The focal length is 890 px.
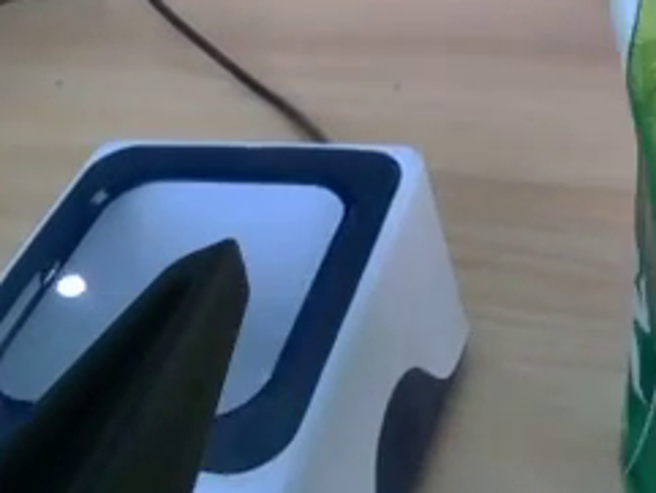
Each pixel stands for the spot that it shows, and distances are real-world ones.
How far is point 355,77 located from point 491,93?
0.229 ft

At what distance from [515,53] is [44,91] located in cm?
23.1

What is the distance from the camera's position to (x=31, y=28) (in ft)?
1.793

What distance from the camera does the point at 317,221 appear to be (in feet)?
0.694

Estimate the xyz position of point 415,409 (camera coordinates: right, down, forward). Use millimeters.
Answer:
(21, 39, 212)

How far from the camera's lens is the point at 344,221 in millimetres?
205

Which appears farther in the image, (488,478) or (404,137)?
(404,137)

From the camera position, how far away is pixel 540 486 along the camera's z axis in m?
0.211

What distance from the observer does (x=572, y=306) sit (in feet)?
0.853

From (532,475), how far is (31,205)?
24.9 cm

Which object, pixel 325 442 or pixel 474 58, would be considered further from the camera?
pixel 474 58

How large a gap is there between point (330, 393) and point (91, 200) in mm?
94

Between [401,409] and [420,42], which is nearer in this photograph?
[401,409]

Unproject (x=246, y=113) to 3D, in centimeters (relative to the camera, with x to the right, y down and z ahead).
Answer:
(-3.3, -5.8, 41.2)

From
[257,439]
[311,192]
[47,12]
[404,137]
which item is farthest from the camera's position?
[47,12]

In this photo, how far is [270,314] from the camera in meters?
0.199

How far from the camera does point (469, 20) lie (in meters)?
0.437

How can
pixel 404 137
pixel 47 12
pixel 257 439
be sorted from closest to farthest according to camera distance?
1. pixel 257 439
2. pixel 404 137
3. pixel 47 12

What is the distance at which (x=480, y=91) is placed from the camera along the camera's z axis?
0.380 meters

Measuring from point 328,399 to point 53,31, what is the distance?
41.8 cm

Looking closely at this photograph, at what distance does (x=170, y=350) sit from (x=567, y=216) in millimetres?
218

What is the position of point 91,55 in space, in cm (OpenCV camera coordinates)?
(-11.7, -9.7, 49.9)

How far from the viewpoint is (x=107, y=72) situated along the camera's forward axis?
47.9cm
